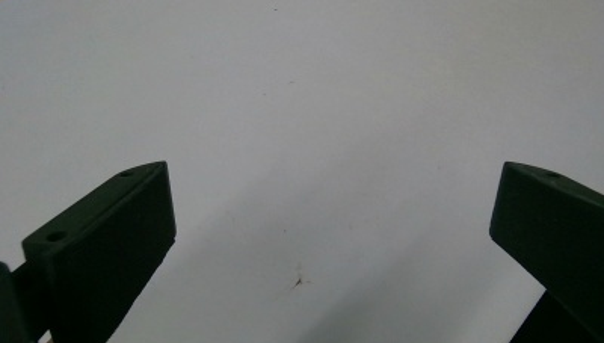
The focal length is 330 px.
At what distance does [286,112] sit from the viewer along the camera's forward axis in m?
0.22

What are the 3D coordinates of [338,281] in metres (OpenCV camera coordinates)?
(0.018, 0.055, 0.162)

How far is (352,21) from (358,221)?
0.560 ft

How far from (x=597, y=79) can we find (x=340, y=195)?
190 millimetres

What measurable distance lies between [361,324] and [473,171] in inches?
4.16

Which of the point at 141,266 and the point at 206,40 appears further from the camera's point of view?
the point at 206,40

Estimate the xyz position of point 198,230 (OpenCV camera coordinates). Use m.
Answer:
(-0.057, 0.033, 0.183)

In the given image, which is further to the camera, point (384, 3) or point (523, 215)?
point (384, 3)

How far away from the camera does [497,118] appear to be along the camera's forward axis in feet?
0.66

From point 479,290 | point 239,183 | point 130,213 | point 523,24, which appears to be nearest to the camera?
point 130,213

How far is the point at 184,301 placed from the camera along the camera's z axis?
0.17 meters

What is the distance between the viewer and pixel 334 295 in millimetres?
159

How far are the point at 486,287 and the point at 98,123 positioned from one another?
0.26 metres

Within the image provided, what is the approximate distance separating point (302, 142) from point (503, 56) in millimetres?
158

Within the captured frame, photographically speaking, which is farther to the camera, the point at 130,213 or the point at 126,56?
the point at 126,56

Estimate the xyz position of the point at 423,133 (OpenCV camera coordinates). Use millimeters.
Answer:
(75, -23, 202)

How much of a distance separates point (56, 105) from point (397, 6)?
277 millimetres

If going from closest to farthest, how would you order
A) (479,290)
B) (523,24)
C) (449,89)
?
(479,290) < (449,89) < (523,24)

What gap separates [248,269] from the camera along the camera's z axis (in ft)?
0.56

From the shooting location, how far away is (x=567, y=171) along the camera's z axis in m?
0.18

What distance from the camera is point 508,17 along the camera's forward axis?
249 mm

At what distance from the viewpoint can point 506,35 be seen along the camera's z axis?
0.24m

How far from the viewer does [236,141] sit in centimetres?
21.2
